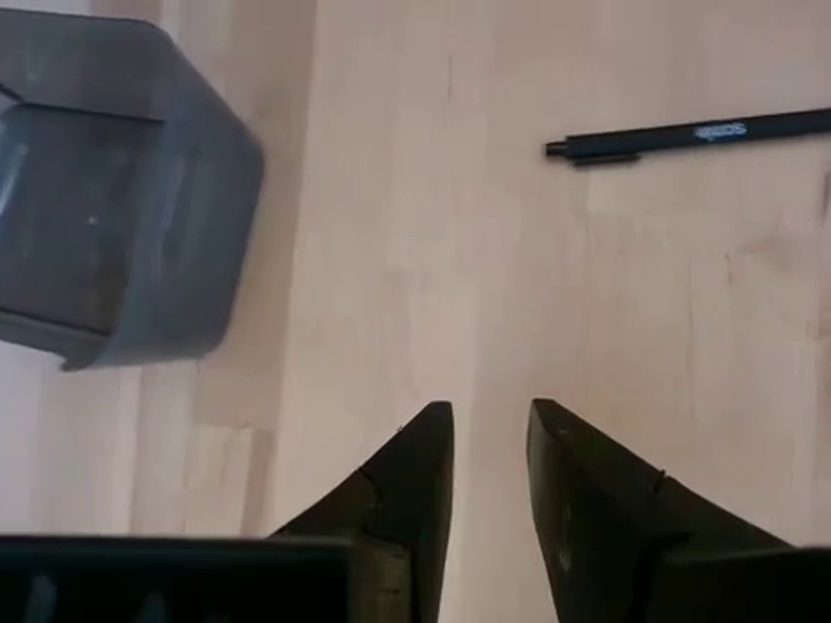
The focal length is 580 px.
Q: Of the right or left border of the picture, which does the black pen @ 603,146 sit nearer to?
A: Right.
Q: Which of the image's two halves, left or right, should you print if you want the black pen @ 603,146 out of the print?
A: Left.
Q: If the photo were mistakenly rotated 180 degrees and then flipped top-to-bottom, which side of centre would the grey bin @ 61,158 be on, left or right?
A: Right.
